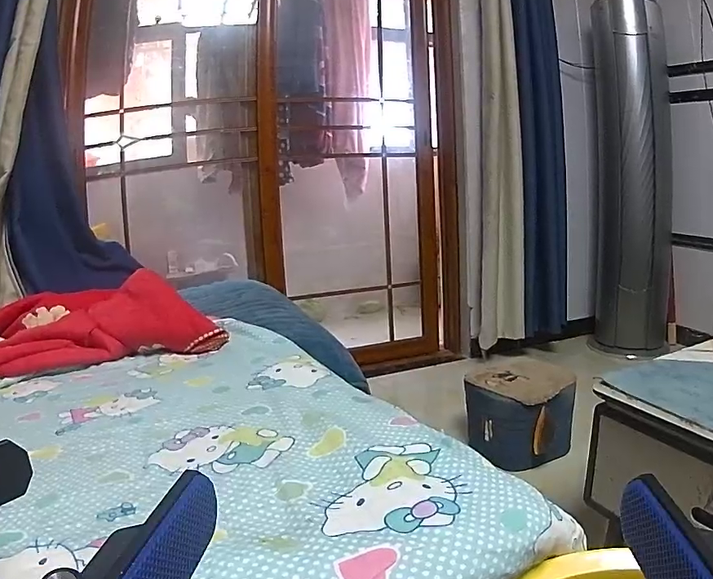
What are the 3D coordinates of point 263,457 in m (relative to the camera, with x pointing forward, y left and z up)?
(0.388, 0.079, -0.134)

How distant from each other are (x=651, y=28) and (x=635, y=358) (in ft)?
5.310

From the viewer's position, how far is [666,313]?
2132 millimetres

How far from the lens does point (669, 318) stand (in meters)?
2.204

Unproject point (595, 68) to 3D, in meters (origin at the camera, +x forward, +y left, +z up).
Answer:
(2.178, -1.171, 1.171)

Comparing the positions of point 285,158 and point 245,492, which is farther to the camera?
point 285,158

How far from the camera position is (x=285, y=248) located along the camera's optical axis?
6.953 ft

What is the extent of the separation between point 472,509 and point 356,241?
6.472ft

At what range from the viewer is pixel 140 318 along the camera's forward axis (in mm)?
687

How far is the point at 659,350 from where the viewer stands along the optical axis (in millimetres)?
2118

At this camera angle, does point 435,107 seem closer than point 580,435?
No

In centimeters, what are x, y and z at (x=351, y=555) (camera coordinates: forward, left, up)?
(25.1, 0.6, -14.7)

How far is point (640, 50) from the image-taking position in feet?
6.196

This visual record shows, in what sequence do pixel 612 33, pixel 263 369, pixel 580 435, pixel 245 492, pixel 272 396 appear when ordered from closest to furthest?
1. pixel 245 492
2. pixel 272 396
3. pixel 263 369
4. pixel 580 435
5. pixel 612 33

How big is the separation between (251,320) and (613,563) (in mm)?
1057

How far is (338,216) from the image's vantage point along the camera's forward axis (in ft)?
7.176

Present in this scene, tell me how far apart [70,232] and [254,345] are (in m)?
1.225

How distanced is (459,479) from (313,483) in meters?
0.107

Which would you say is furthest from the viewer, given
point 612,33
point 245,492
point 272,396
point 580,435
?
point 612,33

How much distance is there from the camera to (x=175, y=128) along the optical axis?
1.865 m

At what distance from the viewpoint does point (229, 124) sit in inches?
76.10

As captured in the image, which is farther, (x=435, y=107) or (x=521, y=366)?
(x=435, y=107)

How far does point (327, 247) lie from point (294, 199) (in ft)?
0.852
